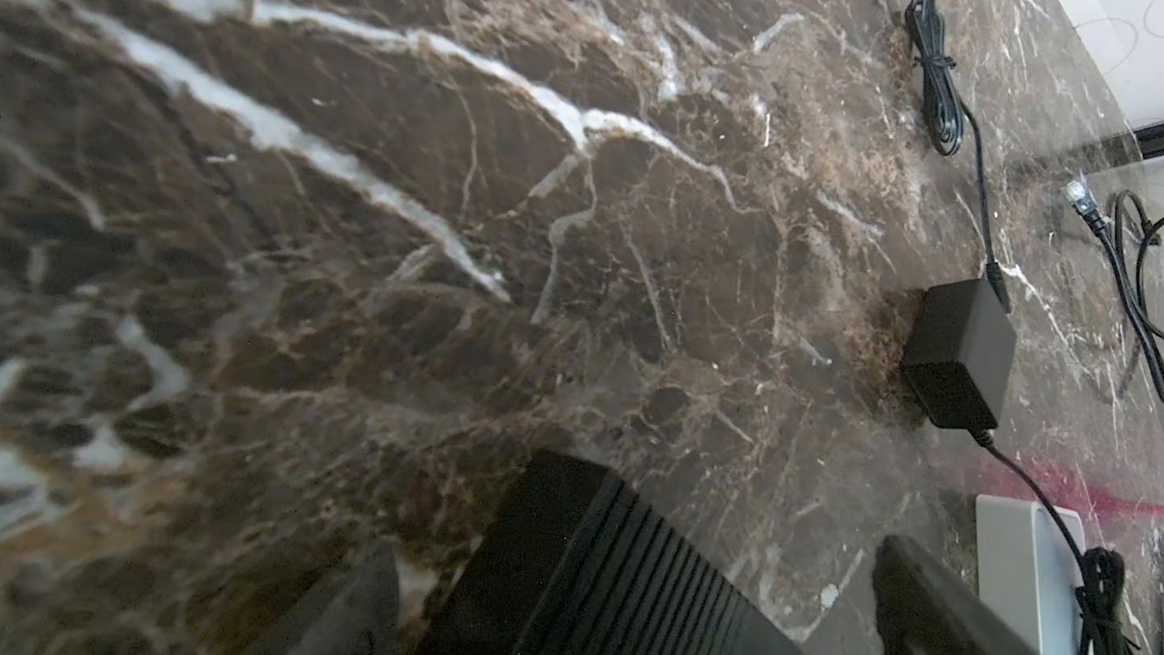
1. Along the viewing direction, how far away is the black adapter at 958,357 in centimeters?
Roughly 20.8 cm.
2. For a two-finger grasp, how wide is the black adapter at 958,357 in centimeters?
I'd estimate 4.3 cm.
